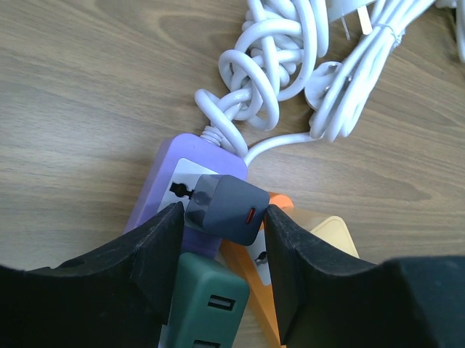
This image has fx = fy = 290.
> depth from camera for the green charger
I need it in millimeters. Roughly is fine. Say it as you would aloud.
One hundred ten millimetres.
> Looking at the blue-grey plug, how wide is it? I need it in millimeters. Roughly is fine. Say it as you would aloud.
Thirty-eight millimetres.
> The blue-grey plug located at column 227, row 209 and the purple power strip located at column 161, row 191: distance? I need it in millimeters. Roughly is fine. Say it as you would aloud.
Thirty-eight millimetres.
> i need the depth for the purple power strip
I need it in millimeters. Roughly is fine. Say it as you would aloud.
One hundred forty-six millimetres.
